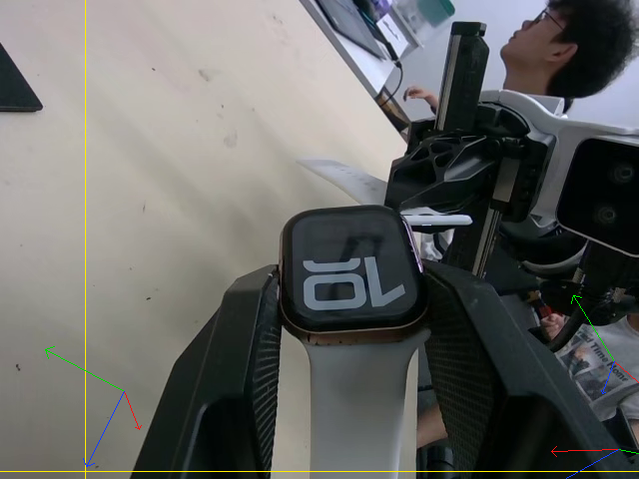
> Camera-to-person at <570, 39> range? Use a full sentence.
The person at <570, 39> has a depth from the camera of 85.3 centimetres.
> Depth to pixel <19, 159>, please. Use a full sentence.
Pixel <19, 159> lies at roughly 14.6 centimetres from the camera.
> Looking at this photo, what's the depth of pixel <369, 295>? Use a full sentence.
Along the camera's viewing axis, pixel <369, 295> is 8.8 centimetres out.
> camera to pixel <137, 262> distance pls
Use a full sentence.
The image puts pixel <137, 262> at a depth of 16.1 centimetres.
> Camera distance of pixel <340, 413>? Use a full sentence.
From where the picture was taken, pixel <340, 413> is about 9.3 centimetres away.
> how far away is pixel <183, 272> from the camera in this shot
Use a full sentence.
The depth of pixel <183, 272> is 17.7 centimetres.
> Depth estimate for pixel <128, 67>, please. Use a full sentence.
In this image, the depth of pixel <128, 67> is roughly 21.7 centimetres.
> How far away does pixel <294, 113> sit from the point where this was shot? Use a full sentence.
The camera sees pixel <294, 113> at a depth of 35.9 centimetres.
